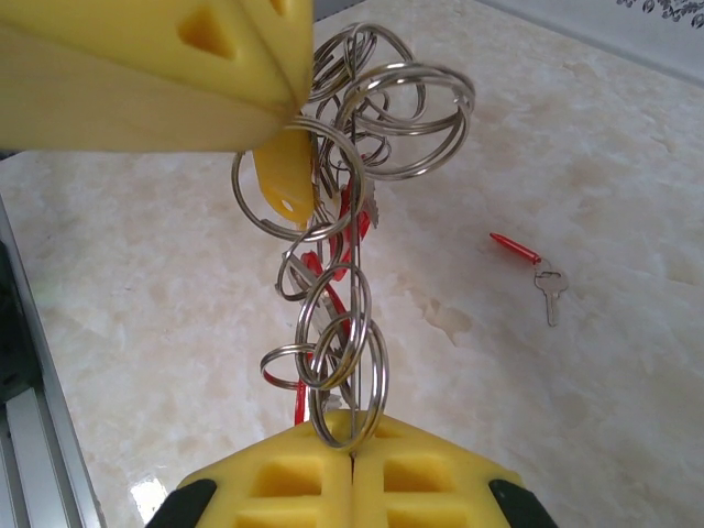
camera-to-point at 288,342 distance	13.7 inches
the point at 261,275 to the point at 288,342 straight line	3.0 inches
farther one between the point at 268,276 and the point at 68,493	the point at 268,276
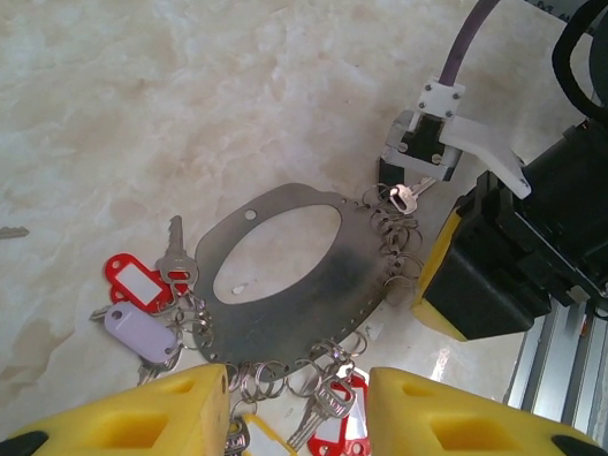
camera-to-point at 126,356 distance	10.9 inches
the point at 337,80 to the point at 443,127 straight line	8.3 inches
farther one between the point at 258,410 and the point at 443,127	the point at 258,410
